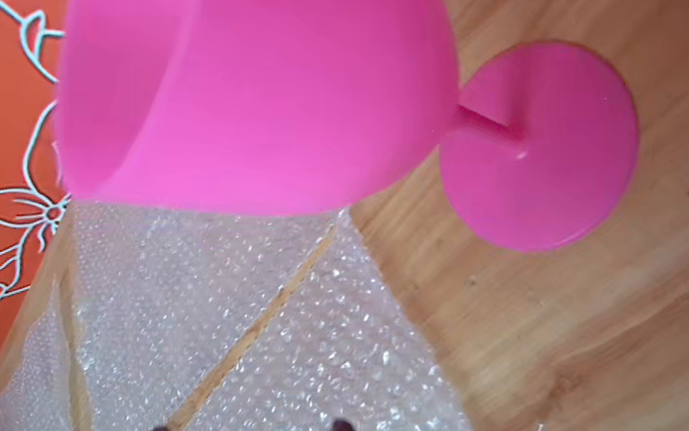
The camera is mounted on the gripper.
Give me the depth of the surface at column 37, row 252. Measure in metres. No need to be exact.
Looks like 0.73 m.
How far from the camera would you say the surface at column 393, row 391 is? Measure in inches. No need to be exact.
Its depth is about 10 in.
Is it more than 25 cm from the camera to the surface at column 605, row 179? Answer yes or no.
No
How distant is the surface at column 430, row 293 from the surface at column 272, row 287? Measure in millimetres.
Straight line: 112 mm.
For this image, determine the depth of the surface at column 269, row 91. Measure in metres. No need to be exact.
Roughly 0.09 m.
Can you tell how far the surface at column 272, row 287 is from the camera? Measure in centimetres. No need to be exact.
Close to 32 cm.
